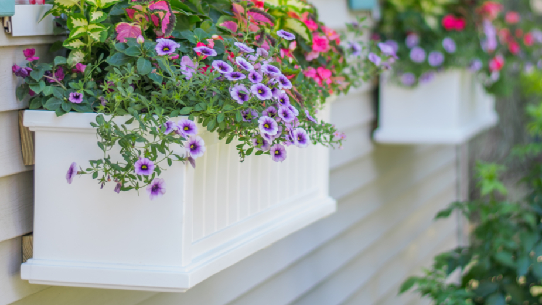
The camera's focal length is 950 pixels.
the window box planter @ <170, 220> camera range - 5.4 ft
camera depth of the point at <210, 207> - 5.6 ft
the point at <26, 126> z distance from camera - 5.5 ft
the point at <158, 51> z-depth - 5.3 ft
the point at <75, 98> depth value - 5.3 ft
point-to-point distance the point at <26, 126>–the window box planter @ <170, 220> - 1.0 ft
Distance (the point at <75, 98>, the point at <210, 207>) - 1.0 ft
